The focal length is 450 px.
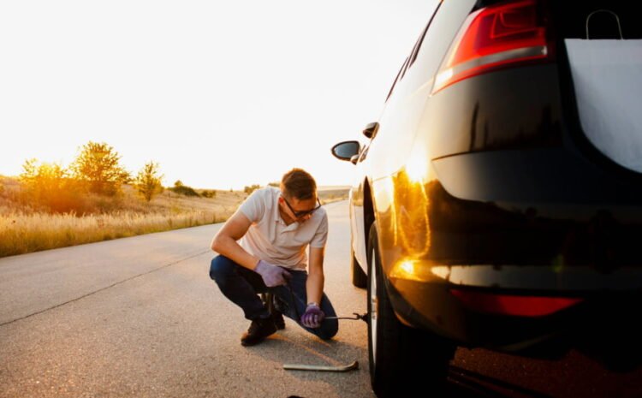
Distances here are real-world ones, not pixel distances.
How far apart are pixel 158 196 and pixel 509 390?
5381cm

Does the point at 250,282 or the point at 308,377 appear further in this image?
the point at 250,282

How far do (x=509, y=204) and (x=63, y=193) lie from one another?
32.6 meters

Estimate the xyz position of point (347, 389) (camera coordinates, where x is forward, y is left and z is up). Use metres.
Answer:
(2.29, -0.13, -0.98)

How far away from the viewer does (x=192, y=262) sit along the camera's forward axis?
7035 millimetres

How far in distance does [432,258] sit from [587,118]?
550 mm

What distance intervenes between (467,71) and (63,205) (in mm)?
32157

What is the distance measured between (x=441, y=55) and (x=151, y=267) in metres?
6.04

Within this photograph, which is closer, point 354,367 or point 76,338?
point 354,367

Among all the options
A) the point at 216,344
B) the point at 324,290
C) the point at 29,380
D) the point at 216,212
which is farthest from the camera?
the point at 216,212

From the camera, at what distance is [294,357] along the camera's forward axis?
9.35ft

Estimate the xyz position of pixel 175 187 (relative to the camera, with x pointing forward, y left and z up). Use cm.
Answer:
(6488, 2113, 175)

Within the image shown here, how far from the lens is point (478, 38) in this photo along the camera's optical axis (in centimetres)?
129

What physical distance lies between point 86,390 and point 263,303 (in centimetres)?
137

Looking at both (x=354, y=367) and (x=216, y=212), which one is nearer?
(x=354, y=367)

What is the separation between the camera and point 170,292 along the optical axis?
4.79 m

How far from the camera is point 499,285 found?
3.73ft

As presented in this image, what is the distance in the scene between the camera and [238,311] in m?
4.02

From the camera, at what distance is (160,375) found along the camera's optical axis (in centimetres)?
252

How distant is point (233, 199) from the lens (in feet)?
248

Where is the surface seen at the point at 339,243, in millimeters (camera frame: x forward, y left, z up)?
(9250, -382, -924)

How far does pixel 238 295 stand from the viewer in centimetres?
334

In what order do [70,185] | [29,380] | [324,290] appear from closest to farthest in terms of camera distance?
1. [29,380]
2. [324,290]
3. [70,185]
